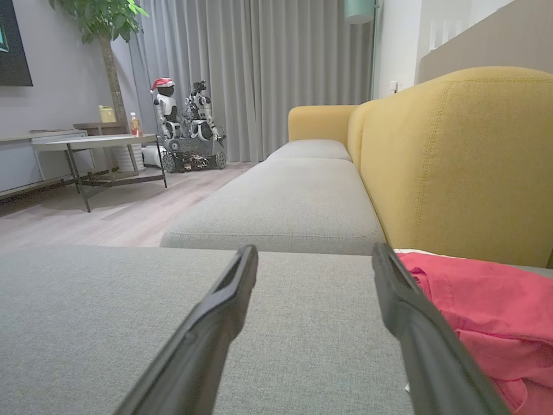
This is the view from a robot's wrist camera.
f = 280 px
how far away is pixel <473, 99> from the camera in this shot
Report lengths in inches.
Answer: ~18 in
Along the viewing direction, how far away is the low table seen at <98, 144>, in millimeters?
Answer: ~2044 mm
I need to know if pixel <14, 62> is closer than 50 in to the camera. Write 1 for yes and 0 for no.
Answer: 0
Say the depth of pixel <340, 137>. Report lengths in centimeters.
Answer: ~279 cm
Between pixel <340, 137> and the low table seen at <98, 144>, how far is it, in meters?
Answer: ~1.97 m
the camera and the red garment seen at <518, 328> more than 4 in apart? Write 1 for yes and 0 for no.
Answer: 1
